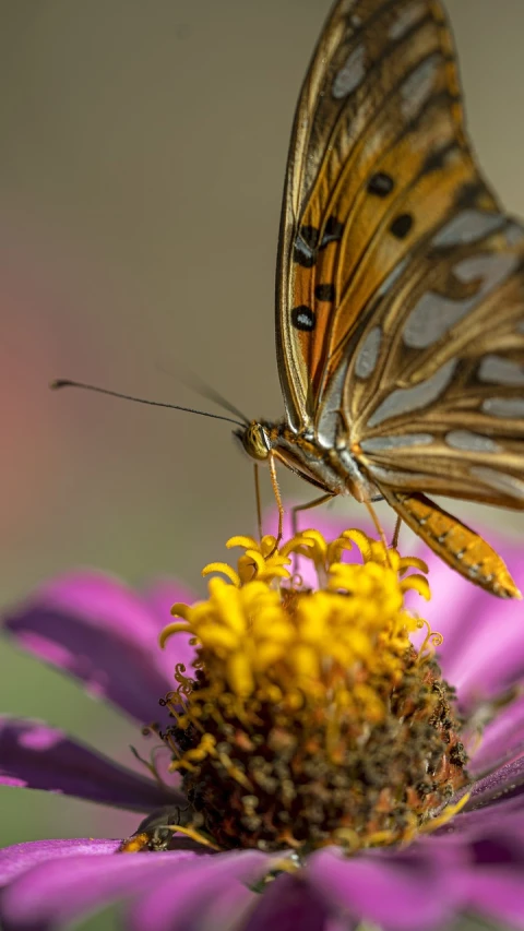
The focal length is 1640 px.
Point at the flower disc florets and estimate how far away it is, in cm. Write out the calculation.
Position in the image: (312, 703)
Endpoints: (290, 541), (332, 843)
Apparent size = √((332 − 290)² + (843 − 541)²) = 305 px
Real size ≈ 2.2 cm
Depth = focal length × real size / apparent size = 1640 × 2.2 / 305 = 11.8 cm
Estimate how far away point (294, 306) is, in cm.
13.0
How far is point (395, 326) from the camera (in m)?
0.130
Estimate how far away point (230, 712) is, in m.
0.119
